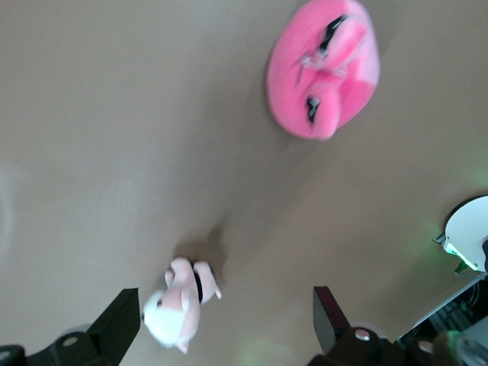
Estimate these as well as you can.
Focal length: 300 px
- State the up/down offset of the pink toy at column 324, row 62 from the gripper's pointing line in the tool frame. Answer in cm.
= up: 17.4
- Gripper needs to go left or right to reach the pink toy at column 324, row 62?
= right
- How far ahead of the fingertips, along the approach axis, is the pink toy at column 324, row 62, in cm?
= 18.3
